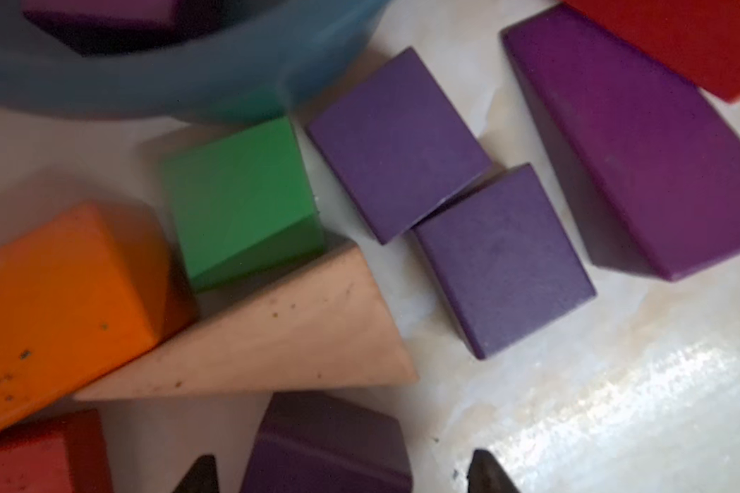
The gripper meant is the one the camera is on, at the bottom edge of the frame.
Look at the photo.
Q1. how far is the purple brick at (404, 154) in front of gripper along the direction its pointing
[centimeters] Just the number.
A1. 3.3

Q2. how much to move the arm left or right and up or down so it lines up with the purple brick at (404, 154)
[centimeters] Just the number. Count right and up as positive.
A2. (1.4, 5.1)

